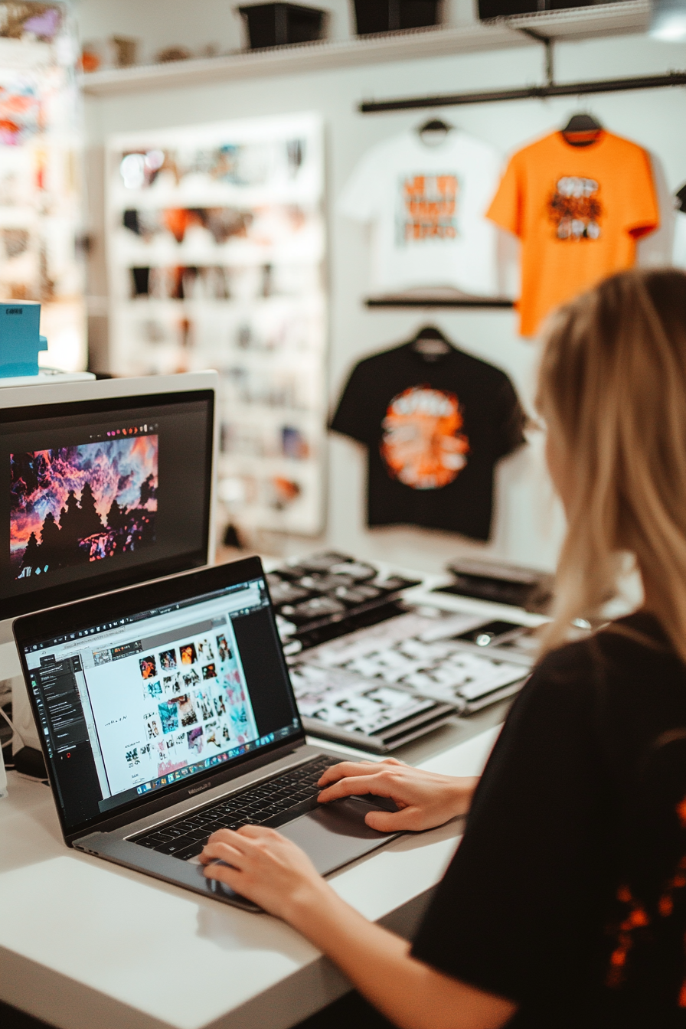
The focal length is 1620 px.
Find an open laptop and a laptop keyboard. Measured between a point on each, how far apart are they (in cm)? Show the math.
Open laptop: pixel (180, 727), depth ~ 168.3 cm
Laptop keyboard: pixel (241, 810), depth ~ 166.2 cm
Difference across the image ~ 10.4 cm
Depth difference = 168.3 - 166.2 = 2.1 cm
Straight-line distance = sqrt(difference across the image**2 + depth difference**2) = sqrt(10.4**2 + 2.1**2) = 10.6 cm
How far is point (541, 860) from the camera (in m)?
1.257
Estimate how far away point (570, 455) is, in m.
1.301
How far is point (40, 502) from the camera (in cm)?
173.4
